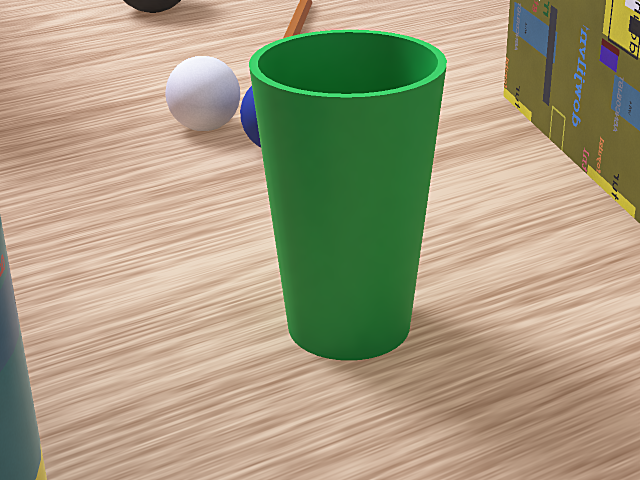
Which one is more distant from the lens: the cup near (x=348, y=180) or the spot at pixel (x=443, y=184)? The spot at pixel (x=443, y=184).
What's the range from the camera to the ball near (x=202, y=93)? Around 571 mm.
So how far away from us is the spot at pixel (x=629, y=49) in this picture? Around 483 mm.
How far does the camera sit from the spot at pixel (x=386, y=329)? Around 404 mm.
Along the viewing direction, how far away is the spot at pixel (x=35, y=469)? Around 311 mm.
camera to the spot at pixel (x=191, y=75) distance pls Around 572 mm.
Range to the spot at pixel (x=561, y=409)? Around 380 mm.
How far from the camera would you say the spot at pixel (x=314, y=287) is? Around 392 mm.
